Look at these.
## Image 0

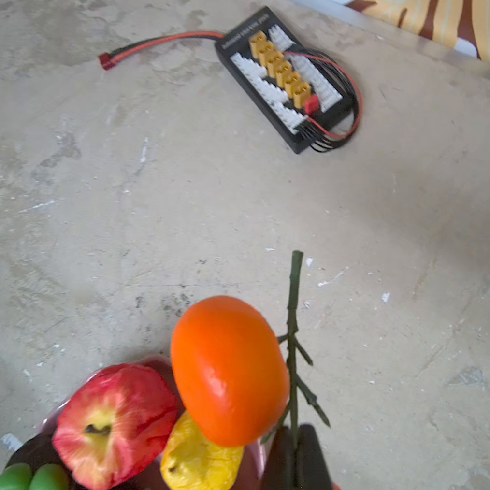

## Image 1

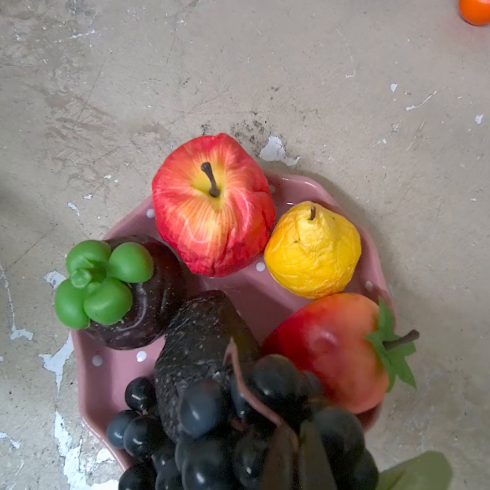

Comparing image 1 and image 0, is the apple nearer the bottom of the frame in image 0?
yes
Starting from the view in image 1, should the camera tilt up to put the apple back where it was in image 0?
yes
